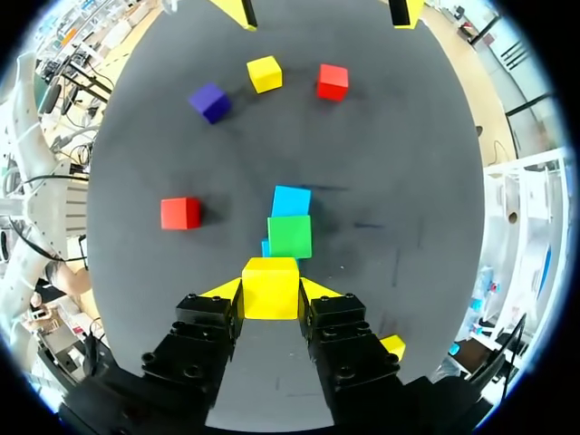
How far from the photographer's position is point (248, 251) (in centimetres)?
19.0

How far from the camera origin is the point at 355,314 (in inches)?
2.46

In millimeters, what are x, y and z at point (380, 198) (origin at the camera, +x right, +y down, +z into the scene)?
(111, -13, 186)

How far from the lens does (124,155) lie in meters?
0.197

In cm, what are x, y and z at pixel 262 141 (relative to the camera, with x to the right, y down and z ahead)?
(-1.6, -7.2, 19.1)

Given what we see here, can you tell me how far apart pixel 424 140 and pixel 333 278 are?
0.693 ft

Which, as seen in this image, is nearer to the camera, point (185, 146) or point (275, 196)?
point (275, 196)

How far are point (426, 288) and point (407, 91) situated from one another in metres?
0.275

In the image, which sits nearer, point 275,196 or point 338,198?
point 275,196

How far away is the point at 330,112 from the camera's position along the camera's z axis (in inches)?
7.42

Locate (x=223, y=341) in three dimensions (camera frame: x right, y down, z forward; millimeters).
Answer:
(-20, 49, 57)

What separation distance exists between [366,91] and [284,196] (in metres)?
0.177

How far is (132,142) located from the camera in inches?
7.72

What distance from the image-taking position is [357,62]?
0.614 ft

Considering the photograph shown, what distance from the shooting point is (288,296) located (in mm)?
93

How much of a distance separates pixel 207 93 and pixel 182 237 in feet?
0.518

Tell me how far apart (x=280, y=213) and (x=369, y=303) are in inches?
5.93

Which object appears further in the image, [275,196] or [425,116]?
[425,116]

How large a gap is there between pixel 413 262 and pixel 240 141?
0.807 ft

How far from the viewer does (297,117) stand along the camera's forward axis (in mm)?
190

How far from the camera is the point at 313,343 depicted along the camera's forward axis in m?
0.062
